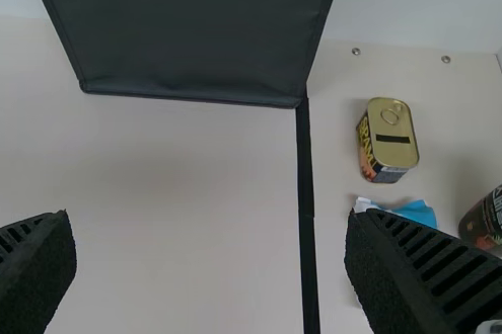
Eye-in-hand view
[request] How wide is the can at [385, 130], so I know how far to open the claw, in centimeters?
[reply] 6.6 centimeters
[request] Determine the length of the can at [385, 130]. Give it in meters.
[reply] 0.106 meters
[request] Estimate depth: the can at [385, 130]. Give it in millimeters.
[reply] 477 millimeters
